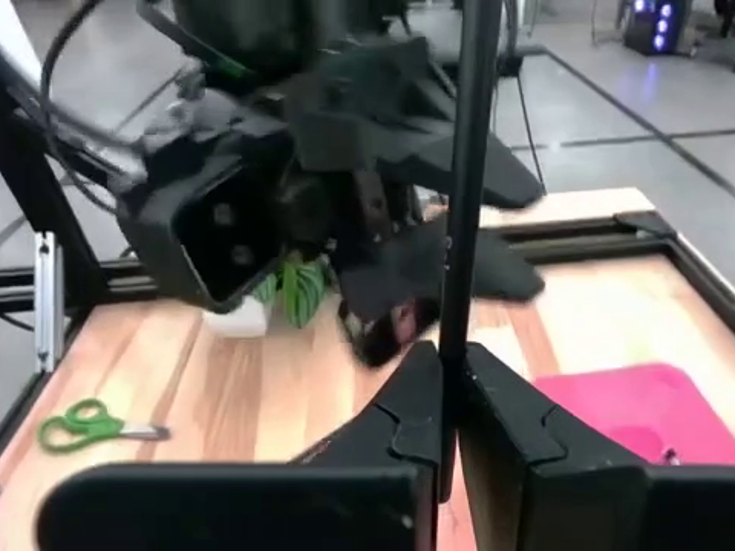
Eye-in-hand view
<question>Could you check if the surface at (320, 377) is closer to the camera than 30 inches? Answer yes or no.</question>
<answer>Yes</answer>
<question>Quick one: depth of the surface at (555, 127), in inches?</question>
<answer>Close to 132.3 inches.</answer>
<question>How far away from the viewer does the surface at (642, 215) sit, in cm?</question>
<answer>Estimated at 66.0 centimetres.</answer>
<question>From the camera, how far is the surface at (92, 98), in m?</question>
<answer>Estimated at 3.919 metres.</answer>
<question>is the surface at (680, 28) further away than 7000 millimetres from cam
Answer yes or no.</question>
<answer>No</answer>
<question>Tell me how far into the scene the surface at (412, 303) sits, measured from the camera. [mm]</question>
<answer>194 millimetres, roughly.</answer>
